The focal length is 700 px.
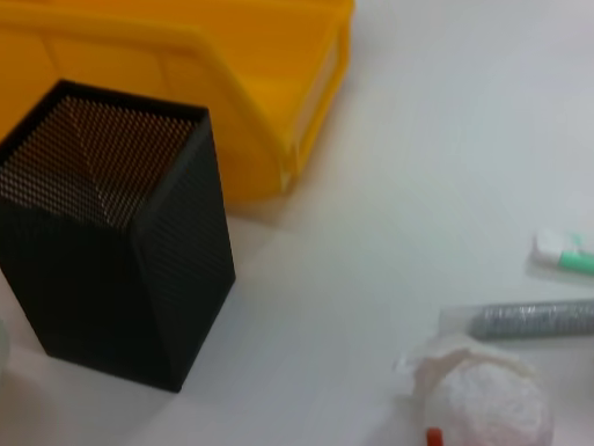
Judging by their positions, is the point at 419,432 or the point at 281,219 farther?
the point at 281,219

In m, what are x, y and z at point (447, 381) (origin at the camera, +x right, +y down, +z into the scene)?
(0.060, 0.064, 0.284)

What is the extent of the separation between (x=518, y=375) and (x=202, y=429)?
5.36 inches

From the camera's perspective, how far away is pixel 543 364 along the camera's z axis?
1.072 feet

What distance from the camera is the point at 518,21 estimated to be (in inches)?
20.39

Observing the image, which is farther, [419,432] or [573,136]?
[573,136]

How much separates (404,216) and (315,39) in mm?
130

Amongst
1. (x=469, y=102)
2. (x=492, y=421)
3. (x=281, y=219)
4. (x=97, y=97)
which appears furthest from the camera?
(x=469, y=102)

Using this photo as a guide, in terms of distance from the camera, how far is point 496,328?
330mm

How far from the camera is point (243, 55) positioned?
468 mm

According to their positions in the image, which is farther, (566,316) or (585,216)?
(585,216)

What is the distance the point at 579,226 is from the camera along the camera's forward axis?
1.253ft

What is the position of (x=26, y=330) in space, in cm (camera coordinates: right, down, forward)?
(-13.5, 5.4, 35.3)

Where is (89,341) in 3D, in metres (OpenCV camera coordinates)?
(-0.092, 0.053, 0.314)

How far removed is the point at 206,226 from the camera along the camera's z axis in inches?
12.20

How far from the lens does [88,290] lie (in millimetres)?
282

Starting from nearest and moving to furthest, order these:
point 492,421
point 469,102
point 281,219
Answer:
point 492,421 < point 281,219 < point 469,102

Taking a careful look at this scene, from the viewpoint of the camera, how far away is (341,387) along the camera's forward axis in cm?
32.2

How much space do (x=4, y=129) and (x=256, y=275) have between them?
0.18 metres

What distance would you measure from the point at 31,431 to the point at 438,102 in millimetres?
308

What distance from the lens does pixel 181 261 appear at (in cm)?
29.2

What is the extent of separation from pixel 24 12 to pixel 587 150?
1.042ft

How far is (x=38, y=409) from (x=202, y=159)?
14.0 centimetres
